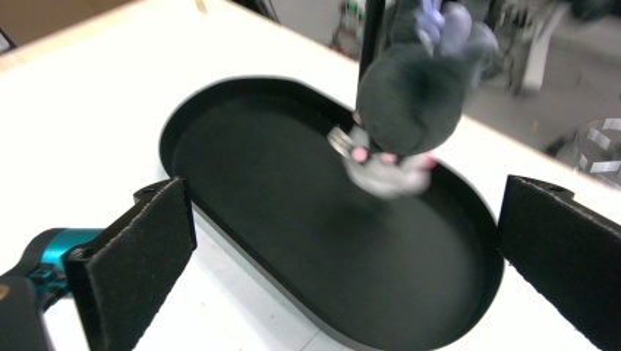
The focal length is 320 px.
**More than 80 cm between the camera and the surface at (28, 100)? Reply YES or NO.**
NO

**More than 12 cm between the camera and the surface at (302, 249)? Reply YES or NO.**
YES

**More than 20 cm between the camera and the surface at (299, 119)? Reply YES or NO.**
YES

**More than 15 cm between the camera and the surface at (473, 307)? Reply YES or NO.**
YES

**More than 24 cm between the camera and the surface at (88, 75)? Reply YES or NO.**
YES

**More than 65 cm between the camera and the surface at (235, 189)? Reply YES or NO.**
NO

